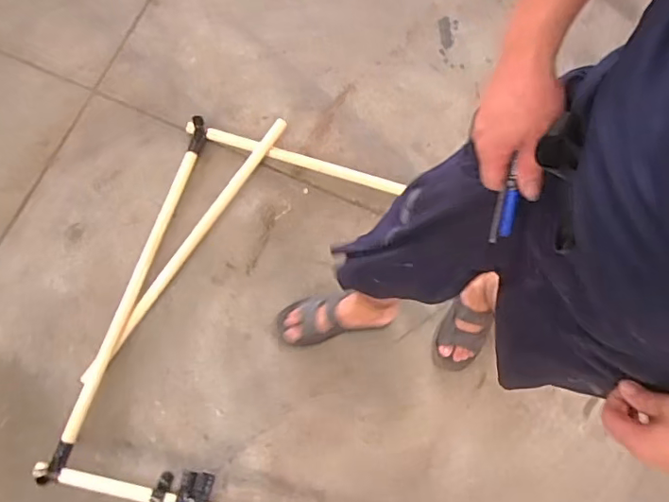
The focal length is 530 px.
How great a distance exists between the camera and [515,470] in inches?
50.44

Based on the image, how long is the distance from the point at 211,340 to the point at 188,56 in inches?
30.00

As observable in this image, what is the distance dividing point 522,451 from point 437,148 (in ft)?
2.461

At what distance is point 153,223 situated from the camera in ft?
4.390

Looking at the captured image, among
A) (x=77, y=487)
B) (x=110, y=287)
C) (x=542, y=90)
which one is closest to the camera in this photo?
(x=542, y=90)

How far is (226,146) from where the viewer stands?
1342 mm

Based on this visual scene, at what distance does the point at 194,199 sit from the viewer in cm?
133.4

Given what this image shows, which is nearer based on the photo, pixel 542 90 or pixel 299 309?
pixel 542 90

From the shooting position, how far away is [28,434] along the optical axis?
1248mm

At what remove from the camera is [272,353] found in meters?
1.297

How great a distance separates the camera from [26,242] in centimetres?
132.7

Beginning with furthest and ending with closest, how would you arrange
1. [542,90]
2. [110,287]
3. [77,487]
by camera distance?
[110,287] > [77,487] > [542,90]

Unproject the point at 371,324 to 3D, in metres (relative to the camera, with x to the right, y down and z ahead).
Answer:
(0.083, 0.164, 1.210)

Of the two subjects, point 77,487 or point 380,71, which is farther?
point 380,71

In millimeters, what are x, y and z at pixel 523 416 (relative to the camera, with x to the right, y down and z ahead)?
(444, 388, 1293)

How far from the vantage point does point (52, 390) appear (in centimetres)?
126.9

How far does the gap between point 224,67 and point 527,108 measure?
1105mm

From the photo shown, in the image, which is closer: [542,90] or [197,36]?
[542,90]

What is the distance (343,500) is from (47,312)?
83.9cm

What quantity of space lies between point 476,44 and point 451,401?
3.042ft

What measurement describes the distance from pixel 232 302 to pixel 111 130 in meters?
0.565

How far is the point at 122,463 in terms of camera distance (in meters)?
1.228

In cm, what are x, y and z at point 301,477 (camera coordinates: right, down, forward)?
(-7.6, 52.0, 125.3)
